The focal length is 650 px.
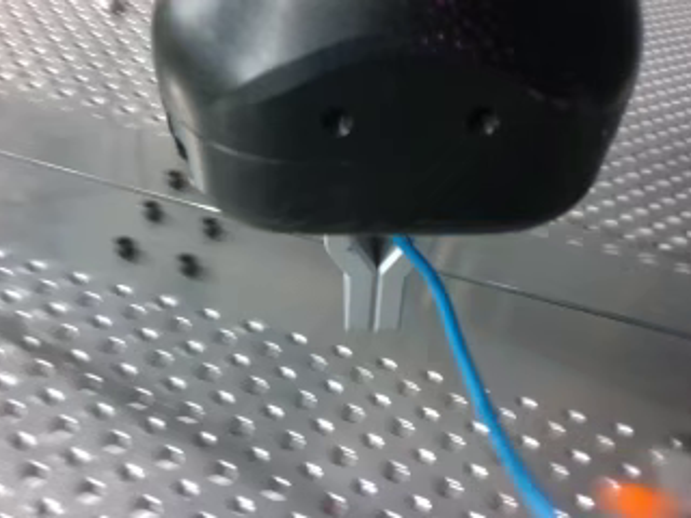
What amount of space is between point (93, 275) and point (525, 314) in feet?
0.669

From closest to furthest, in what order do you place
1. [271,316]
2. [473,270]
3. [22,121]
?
1. [271,316]
2. [473,270]
3. [22,121]

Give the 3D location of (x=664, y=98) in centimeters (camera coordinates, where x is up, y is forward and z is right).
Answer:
(12.6, 53.0, 24.9)

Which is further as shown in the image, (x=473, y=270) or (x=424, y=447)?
(x=473, y=270)

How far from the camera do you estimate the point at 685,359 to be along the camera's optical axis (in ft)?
1.036

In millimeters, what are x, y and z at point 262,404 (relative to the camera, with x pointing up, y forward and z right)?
(-57, 255, -33)

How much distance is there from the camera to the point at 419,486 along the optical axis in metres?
0.239

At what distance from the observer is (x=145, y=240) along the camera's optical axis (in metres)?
0.314

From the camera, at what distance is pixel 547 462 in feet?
0.851

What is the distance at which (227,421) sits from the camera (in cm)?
24.6

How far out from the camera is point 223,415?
24.8 centimetres

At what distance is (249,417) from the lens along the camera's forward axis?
9.82 inches

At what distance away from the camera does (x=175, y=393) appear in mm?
251

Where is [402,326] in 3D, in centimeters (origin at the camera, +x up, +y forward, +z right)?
(-3.1, 30.1, 2.6)

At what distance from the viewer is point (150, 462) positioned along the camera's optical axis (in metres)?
0.228

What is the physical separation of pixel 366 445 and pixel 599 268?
7.09 inches

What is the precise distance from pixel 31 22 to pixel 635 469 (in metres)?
0.458

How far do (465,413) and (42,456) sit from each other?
0.530 ft

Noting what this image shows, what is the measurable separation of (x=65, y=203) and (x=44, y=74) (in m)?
0.133

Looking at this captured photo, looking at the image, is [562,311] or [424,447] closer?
[424,447]

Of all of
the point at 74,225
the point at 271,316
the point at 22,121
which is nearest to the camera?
the point at 271,316

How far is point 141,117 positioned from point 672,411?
12.64 inches

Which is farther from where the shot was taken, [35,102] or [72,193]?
[35,102]
